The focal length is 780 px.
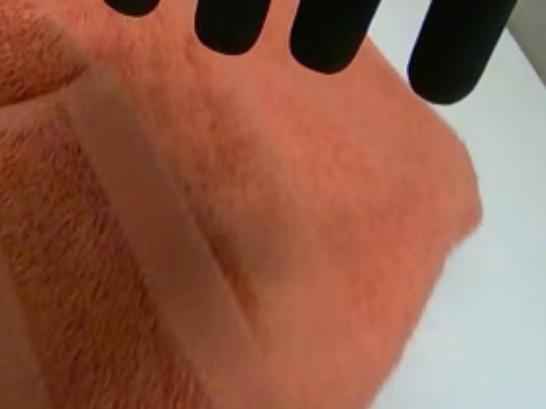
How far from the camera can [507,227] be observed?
1.401 ft

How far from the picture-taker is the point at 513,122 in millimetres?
513

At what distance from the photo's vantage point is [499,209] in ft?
1.420

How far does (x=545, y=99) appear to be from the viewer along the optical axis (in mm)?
580

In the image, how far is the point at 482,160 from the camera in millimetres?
450
